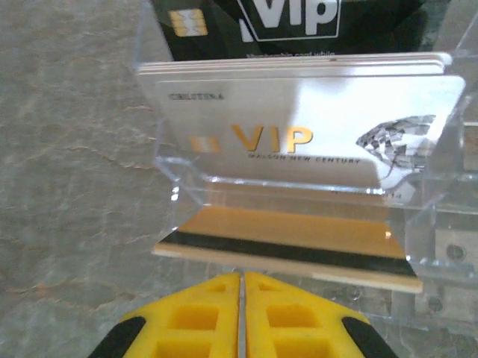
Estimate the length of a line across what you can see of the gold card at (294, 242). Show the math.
True span ≈ 8.5 cm
Edges: (182, 225), (406, 259)
Apparent span = √((406 - 182)² + (259 - 225)²) = 227 px
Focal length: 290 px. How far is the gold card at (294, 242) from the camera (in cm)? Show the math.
Depth = focal length × true span / apparent span = 290 × 8.5 / 227 = 10.9 cm
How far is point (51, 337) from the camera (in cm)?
18.2
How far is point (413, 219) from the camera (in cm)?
14.9
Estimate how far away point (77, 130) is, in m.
0.22
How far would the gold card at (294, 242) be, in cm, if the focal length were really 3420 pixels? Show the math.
Depth = focal length × true span / apparent span = 3420 × 8.5 / 227 = 128.1 cm
